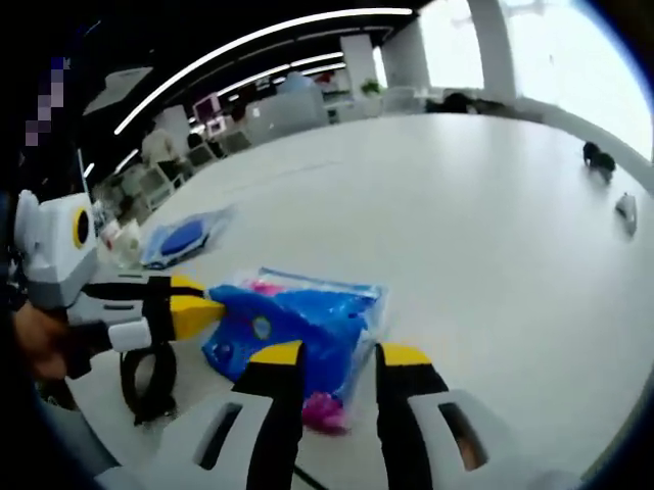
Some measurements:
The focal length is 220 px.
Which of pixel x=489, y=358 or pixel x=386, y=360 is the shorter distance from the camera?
Pixel x=386, y=360

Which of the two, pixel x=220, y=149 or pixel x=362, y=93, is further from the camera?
Pixel x=362, y=93

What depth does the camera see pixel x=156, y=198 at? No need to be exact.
~200 centimeters

